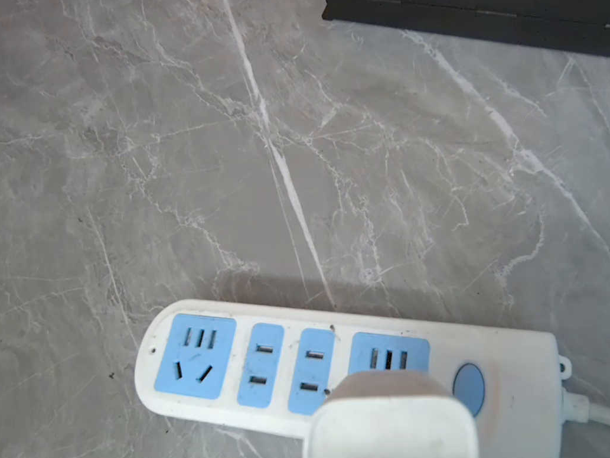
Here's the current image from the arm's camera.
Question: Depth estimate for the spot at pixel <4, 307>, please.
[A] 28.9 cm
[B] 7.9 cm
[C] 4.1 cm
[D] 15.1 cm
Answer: [A]

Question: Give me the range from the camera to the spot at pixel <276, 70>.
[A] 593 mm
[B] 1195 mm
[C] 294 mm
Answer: [C]

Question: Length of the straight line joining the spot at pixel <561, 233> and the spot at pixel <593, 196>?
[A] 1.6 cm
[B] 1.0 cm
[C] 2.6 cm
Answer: [C]

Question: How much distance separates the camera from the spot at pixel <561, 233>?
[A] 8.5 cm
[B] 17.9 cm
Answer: [B]

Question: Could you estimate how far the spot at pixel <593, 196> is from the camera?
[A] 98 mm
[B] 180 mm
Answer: [B]

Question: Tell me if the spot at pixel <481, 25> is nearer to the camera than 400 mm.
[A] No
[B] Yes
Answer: [B]

